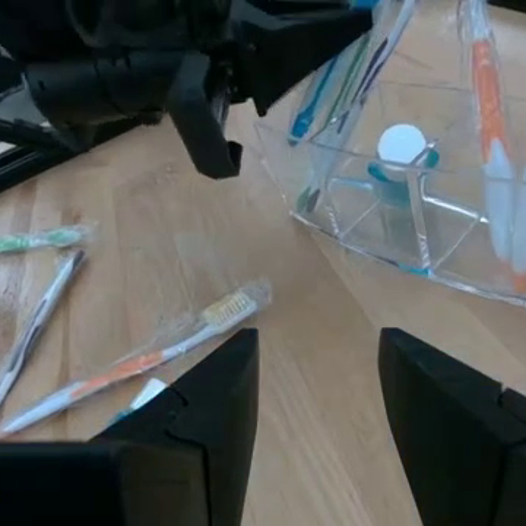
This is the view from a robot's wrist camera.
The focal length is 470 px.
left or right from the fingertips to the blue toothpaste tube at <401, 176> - right
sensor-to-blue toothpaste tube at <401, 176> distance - 23.1 centimetres
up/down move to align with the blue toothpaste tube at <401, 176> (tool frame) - up by 1.6 centimetres
